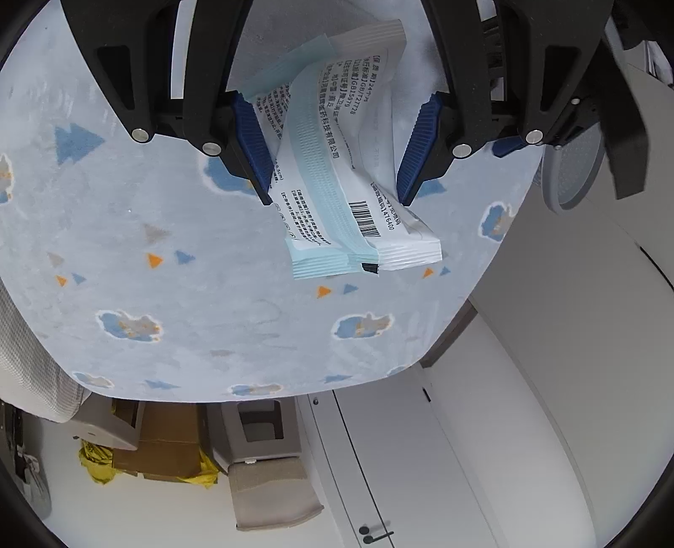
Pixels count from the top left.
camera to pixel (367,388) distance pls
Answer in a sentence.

It's roughly 146.7 cm from the lens.

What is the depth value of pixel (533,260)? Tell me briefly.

Maybe 60.0 cm.

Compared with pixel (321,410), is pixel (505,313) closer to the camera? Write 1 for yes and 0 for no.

1

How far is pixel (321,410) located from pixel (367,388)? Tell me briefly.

About 33.2 cm, straight-line.

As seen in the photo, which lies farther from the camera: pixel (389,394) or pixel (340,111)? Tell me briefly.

pixel (389,394)

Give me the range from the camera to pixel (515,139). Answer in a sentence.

It's about 16.7 cm away.

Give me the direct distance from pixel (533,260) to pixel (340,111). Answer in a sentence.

It comes to 77.6 cm.

